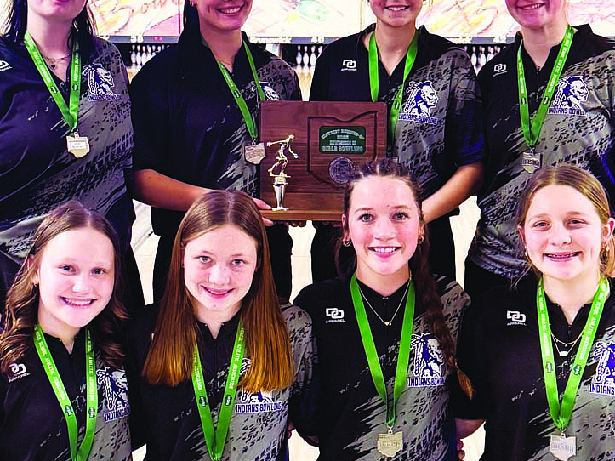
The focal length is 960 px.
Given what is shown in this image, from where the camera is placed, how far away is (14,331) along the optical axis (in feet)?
4.57

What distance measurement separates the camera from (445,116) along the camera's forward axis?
1729 millimetres

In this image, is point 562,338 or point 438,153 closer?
point 562,338

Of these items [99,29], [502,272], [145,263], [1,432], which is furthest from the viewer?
[99,29]

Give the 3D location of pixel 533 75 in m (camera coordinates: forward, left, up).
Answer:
(1.68, -0.40, 0.27)

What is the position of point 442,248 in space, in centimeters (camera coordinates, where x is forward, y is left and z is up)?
(181, -25, -3)

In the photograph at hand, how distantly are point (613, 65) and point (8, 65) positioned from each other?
102 centimetres

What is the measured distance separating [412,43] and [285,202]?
38 centimetres

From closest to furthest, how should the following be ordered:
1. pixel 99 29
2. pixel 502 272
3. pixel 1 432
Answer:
1. pixel 1 432
2. pixel 502 272
3. pixel 99 29

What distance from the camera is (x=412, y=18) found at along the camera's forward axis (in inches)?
68.3

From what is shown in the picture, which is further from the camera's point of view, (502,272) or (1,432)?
(502,272)

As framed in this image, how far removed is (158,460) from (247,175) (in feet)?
1.86

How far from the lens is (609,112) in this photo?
1644 mm

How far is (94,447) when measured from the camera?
4.59 ft

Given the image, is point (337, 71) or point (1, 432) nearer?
point (1, 432)

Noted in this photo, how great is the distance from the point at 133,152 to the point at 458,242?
219 centimetres

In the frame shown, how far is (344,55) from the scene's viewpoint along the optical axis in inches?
71.4

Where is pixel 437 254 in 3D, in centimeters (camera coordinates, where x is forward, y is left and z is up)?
(181, -25, -5)

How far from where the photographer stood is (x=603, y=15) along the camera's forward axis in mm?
7043

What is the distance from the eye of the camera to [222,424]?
1.42m

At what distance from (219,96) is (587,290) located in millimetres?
747

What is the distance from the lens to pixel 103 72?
1655 mm

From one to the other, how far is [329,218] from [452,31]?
5639 millimetres
